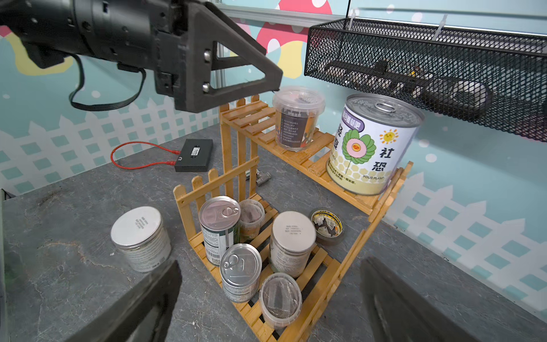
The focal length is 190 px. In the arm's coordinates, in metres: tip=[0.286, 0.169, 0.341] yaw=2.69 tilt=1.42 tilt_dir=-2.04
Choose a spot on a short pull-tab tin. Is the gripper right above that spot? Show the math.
Short pull-tab tin: pixel (241, 269)
Where the gripper would land: below the picture
Offset right in the picture: about -0.028 m
Offset up in the picture: about 0.133 m
Picture right, in the arm's axes = (cos(yaw), sin(yaw)) = (cos(2.69), sin(2.69)) = (-0.900, 0.436)
Picture up, in the arm's axes = (-sin(yaw), cos(yaw)) = (-0.436, -0.900)
Move = offset right * picture right + offset up * picture up = -0.028 * (-0.900, 0.436) + 0.133 * (-0.436, -0.900) = (-0.033, -0.132) m
Target = tip + move = (0.286, 0.169) + (-0.033, -0.132) = (0.253, 0.037) m
Length of the move = sqrt((-0.033)^2 + (-0.132)^2) = 0.136 m
Lined up (within 0.02 m)? 0.136 >= 0.02, so no
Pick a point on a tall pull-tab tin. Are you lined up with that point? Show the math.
Tall pull-tab tin: pixel (220, 225)
Where the gripper would land: below the picture
Offset right in the picture: about -0.072 m
Offset up in the picture: about 0.172 m
Picture right, in the arm's axes = (cos(yaw), sin(yaw)) = (cos(2.69), sin(2.69)) = (-0.900, 0.436)
Picture up, in the arm's axes = (-sin(yaw), cos(yaw)) = (-0.436, -0.900)
Move = offset right * picture right + offset up * picture up = -0.072 * (-0.900, 0.436) + 0.172 * (-0.436, -0.900) = (-0.010, -0.186) m
Target = tip + move = (0.286, 0.169) + (-0.010, -0.186) = (0.276, -0.017) m
Length of the move = sqrt((-0.010)^2 + (-0.186)^2) = 0.186 m
Lined up (within 0.02 m)? 0.186 >= 0.02, so no
